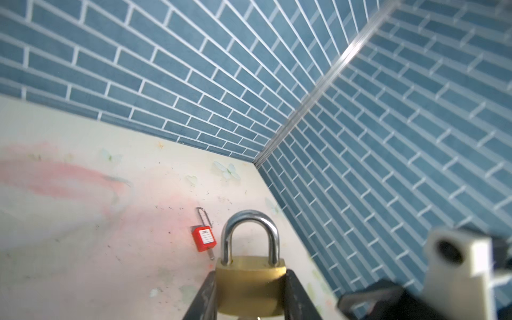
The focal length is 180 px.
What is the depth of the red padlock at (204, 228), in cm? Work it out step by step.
Real span: about 4.6 cm
Endpoints: (193, 231), (212, 226)
Span in pixels = sqrt((212 - 193)^2 + (231 - 226)^2) = 20 px
Distance = focal length * real span / span in pixels = 180 * 4.6 / 20 = 41.4 cm
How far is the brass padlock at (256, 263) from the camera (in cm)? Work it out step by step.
Real span: about 3.4 cm
Endpoints: (216, 262), (284, 264)
Span in pixels = sqrt((284 - 216)^2 + (264 - 262)^2) = 68 px
Distance = focal length * real span / span in pixels = 180 * 3.4 / 68 = 9.0 cm
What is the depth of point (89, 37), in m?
0.363
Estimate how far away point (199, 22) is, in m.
0.425
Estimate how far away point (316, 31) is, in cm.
58.4
